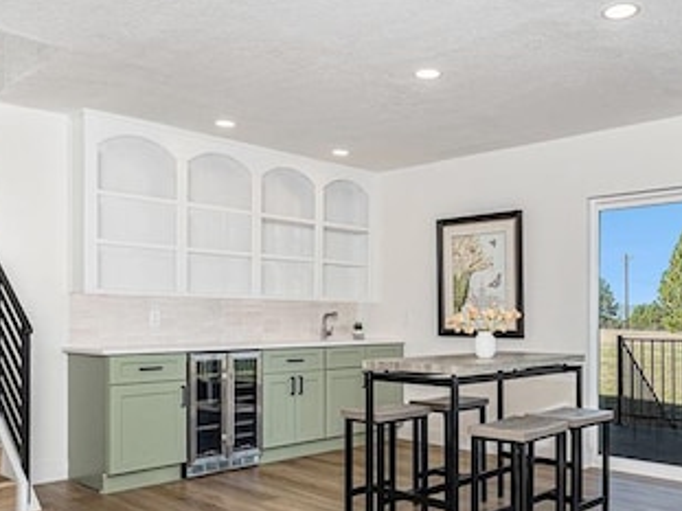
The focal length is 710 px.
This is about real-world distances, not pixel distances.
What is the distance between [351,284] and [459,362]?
131 inches

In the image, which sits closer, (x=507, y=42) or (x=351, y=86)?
(x=507, y=42)

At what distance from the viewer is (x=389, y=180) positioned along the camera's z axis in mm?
7027

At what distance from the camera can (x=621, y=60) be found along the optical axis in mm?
3755

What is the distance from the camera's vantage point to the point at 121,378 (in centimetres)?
483

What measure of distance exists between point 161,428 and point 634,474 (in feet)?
11.0

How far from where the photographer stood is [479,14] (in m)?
3.27

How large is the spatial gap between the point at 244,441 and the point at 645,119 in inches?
148

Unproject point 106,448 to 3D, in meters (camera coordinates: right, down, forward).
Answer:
(-1.51, 1.26, 4.76)

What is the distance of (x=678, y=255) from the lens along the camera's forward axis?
4.85m

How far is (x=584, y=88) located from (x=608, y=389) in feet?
7.56

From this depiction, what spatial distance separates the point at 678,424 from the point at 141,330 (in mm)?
4208

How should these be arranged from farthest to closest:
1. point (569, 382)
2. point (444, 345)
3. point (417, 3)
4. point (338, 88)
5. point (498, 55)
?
point (444, 345) > point (569, 382) > point (338, 88) > point (498, 55) > point (417, 3)

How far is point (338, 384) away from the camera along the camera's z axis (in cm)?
606

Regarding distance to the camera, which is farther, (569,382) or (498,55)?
(569,382)

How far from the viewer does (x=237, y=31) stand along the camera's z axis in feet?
11.9

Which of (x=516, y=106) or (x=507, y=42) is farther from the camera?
(x=516, y=106)

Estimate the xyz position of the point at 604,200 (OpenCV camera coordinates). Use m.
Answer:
(2.00, -0.42, 5.27)

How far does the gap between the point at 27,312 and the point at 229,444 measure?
166cm

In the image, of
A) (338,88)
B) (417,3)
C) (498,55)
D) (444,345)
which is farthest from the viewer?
(444,345)

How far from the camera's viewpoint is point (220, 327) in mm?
6232

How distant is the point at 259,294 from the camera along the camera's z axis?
6.19 meters

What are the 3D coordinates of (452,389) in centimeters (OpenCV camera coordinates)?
(56, 66, 345)
